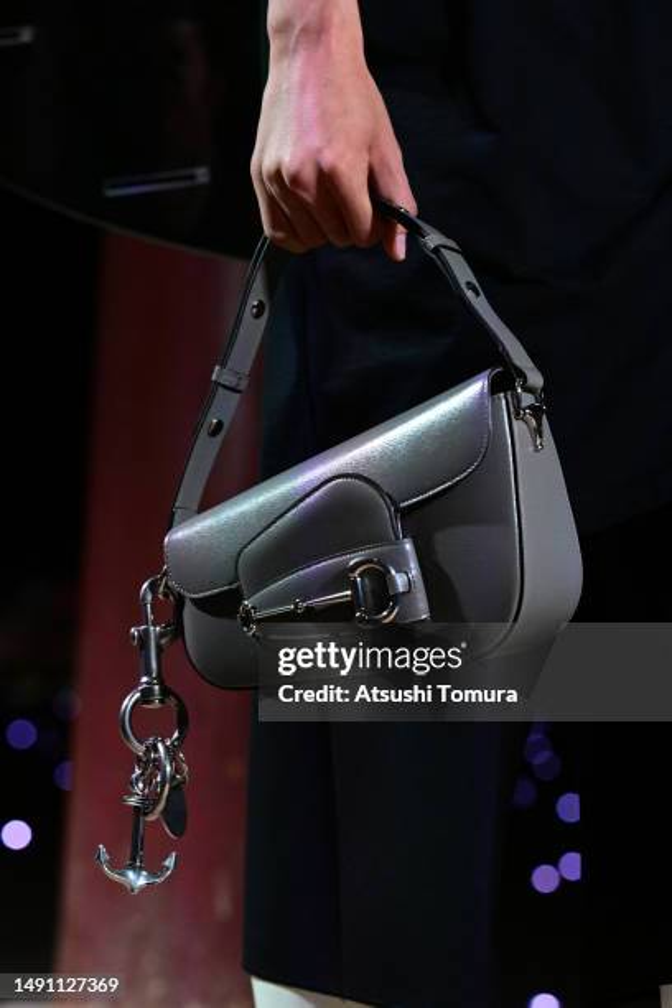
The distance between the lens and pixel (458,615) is 1.134 m.
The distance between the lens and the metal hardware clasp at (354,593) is 1.136 m.
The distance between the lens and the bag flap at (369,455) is 1.180 m.
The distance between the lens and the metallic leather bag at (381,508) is 1.151 m.
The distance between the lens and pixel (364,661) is 1.179 m.
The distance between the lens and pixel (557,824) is 1.420 m.
